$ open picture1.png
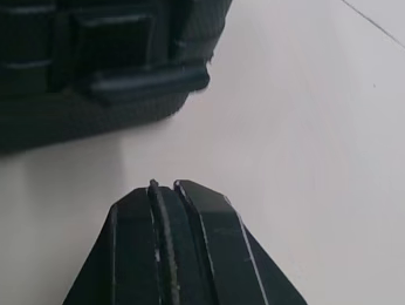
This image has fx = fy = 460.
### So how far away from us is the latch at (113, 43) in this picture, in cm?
9 centimetres.

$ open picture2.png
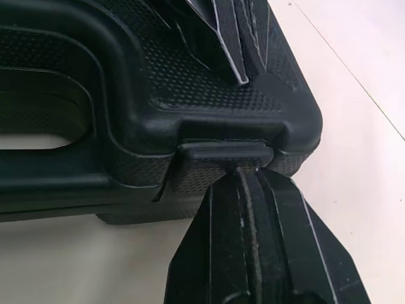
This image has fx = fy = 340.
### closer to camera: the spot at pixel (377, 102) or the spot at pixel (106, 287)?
The spot at pixel (106, 287).

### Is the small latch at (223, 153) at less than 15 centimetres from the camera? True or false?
True.

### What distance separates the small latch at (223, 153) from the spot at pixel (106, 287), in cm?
6 centimetres.

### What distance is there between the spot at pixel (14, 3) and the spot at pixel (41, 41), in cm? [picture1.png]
1 centimetre.

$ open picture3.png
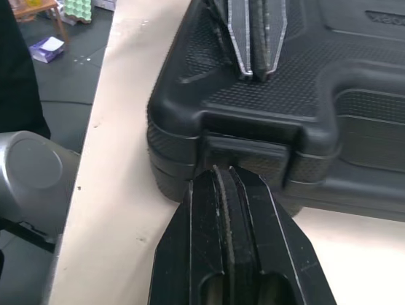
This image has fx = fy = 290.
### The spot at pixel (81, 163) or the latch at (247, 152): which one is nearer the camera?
The latch at (247, 152).

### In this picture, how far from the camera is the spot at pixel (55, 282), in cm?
11 centimetres.

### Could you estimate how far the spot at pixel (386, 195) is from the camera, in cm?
10 centimetres.

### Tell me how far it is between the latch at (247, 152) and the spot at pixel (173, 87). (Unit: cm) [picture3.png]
3 centimetres.

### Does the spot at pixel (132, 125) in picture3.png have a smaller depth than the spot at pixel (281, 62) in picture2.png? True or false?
False.

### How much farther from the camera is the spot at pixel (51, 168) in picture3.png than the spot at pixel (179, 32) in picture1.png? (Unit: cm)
21 centimetres.

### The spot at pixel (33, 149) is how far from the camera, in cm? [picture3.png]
30 centimetres.

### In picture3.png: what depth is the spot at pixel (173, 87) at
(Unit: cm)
10 centimetres.

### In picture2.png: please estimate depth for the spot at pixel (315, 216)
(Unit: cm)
7 centimetres.

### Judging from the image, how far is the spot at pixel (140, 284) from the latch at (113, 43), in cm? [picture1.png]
5 centimetres.

